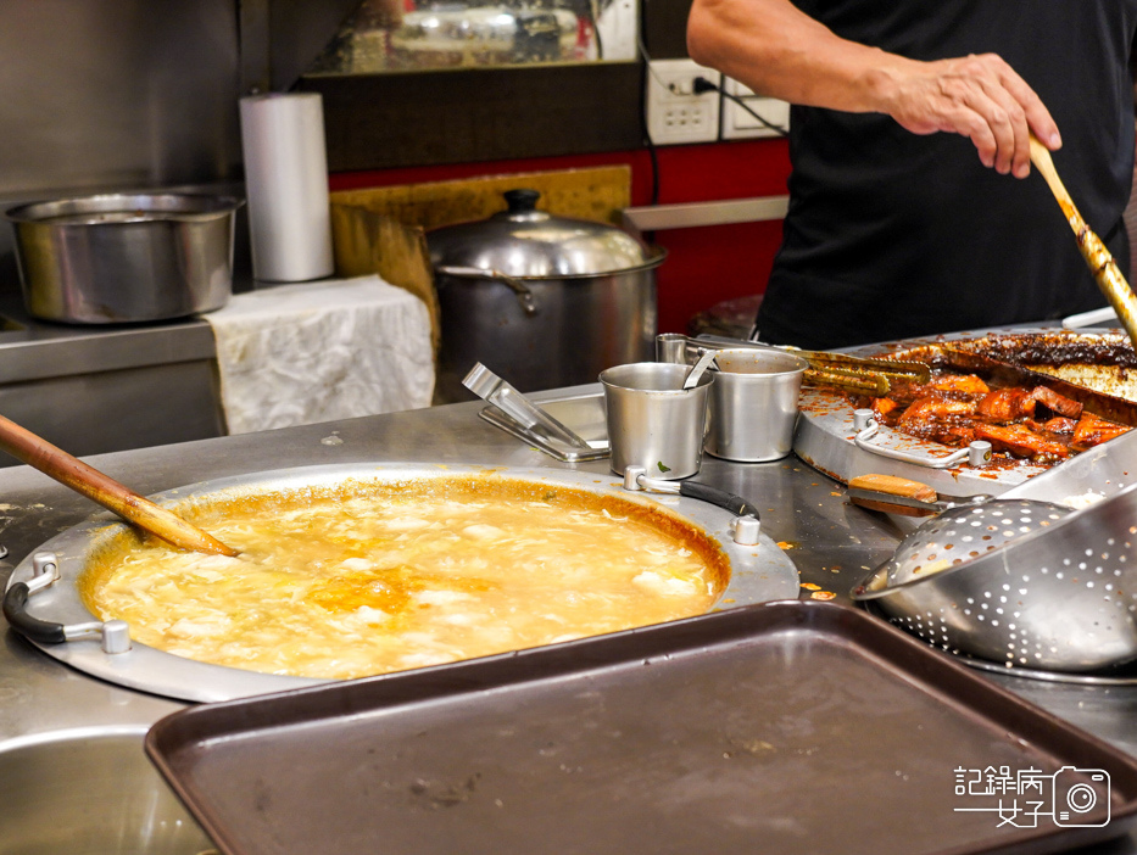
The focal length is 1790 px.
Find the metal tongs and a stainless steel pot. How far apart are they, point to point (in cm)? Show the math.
Metal tongs: at (817, 359), depth ≈ 193.4 cm
Stainless steel pot: at (541, 297), depth ≈ 269.6 cm
Offset across the image ≈ 33.3 cm
Depth offset = 269.6 - 193.4 = 76.2 cm
Distance = sqrt(offset across the image^2 + depth offset^2) = sqrt(33.3^2 + 76.2^2) = 83.2 cm
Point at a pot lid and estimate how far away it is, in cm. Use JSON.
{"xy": [536, 242], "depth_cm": 271.1}
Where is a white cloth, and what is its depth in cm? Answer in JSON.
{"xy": [321, 352], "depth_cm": 268.9}
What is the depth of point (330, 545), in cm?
171.8
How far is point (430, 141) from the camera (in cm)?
315.8
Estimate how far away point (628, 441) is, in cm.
179.0
